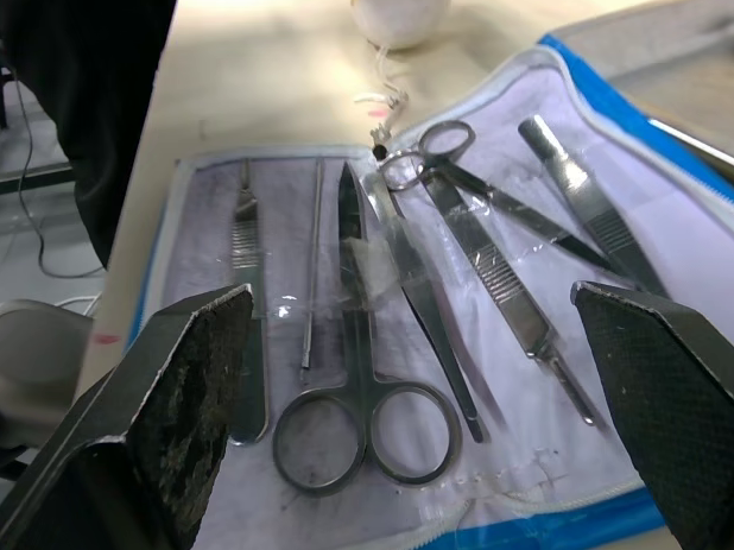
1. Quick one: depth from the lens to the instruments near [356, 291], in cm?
14.8 cm
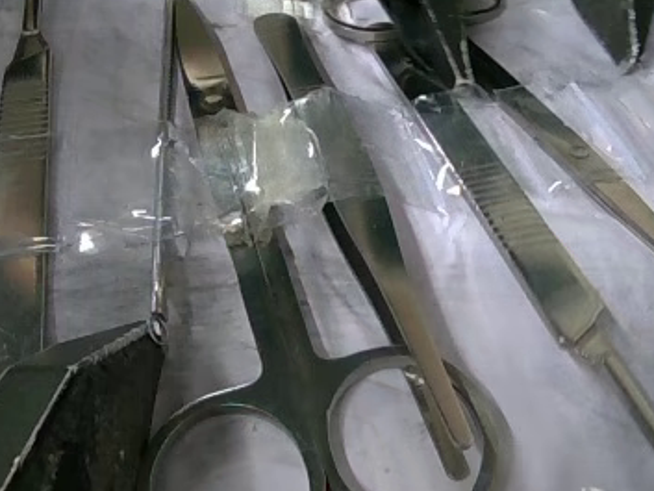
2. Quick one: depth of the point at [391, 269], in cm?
11.1 cm
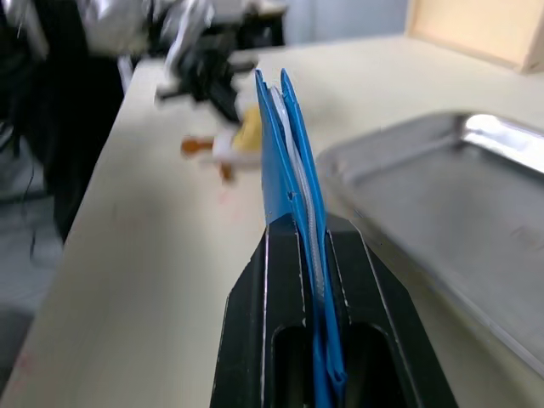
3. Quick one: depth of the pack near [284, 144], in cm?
10.0 cm
